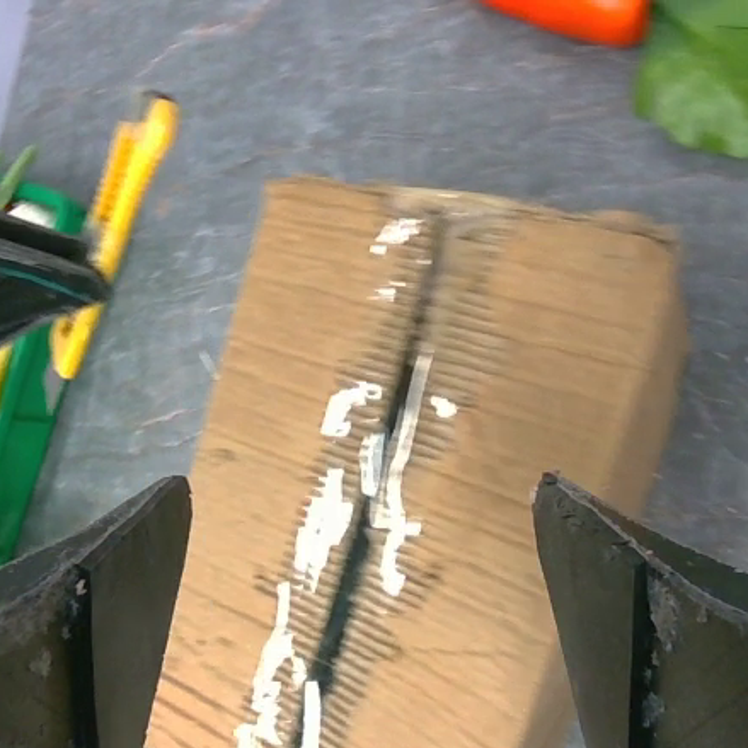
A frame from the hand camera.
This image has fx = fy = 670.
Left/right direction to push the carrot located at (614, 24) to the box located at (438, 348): left.
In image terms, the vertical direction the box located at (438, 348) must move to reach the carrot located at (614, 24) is up.
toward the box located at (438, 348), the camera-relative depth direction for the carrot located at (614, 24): closer
